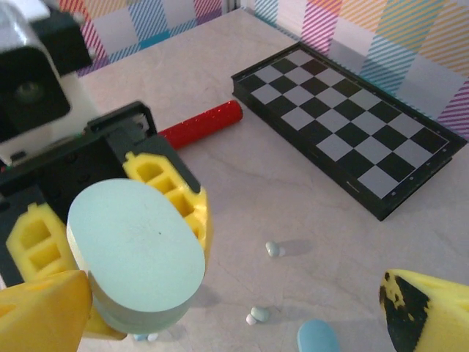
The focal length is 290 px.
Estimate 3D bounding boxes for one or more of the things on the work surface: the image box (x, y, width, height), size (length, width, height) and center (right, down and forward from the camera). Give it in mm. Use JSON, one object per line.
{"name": "black white chessboard box", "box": [232, 43, 234, 177], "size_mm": [349, 185, 42], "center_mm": [169, -100, 501]}

